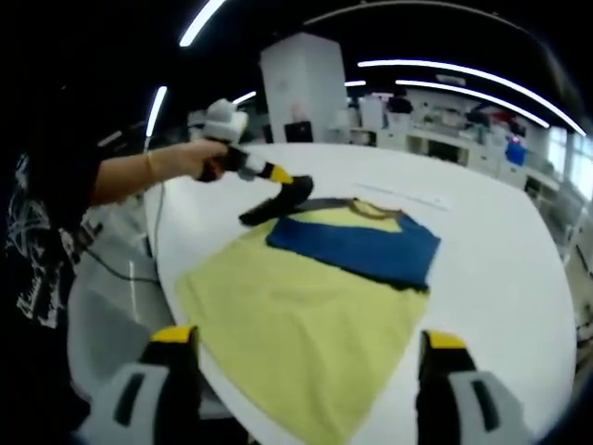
Q1. Depth estimate for the surface at (404, 281), please. Measure in centimetres.
A1. 25.3 cm.

Q2. What is the distance between the camera and the surface at (344, 302)? Measure in centimetres.
A2. 24.6 cm.

Q3. Could you estimate how far the surface at (353, 79) is from the camera? Measure in centimetres.
A3. 381.1 cm.

